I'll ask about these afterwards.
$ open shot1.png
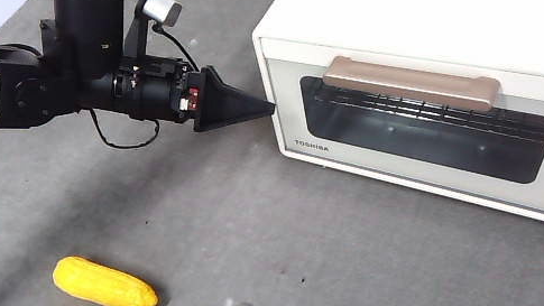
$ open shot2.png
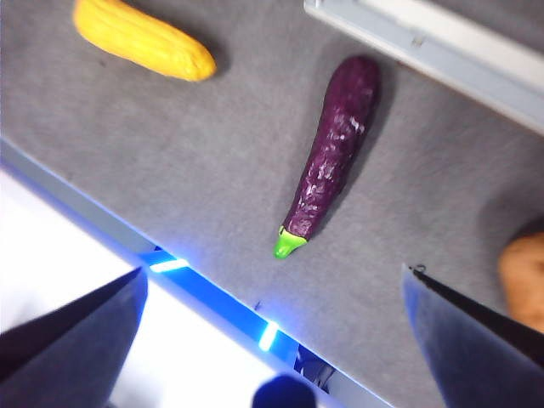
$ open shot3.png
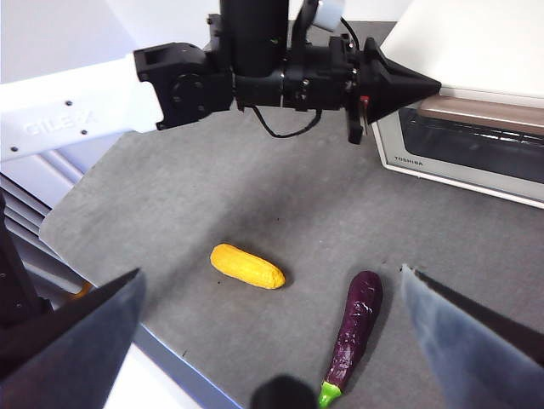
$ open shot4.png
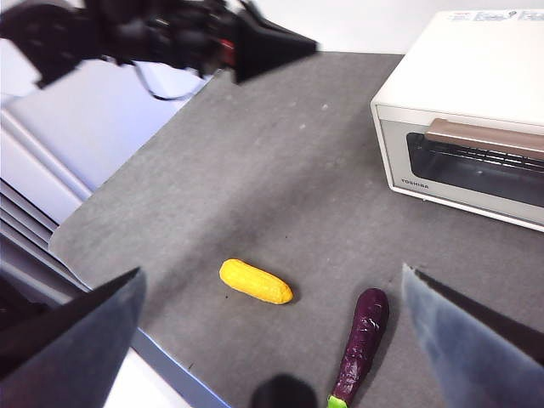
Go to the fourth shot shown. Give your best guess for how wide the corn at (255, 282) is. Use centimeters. 4.1 cm
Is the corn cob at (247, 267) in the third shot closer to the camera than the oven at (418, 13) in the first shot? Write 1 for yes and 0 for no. 0
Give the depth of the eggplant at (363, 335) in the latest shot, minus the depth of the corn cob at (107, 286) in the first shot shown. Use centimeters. -8.4 cm
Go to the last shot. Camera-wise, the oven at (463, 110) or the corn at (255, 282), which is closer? The oven
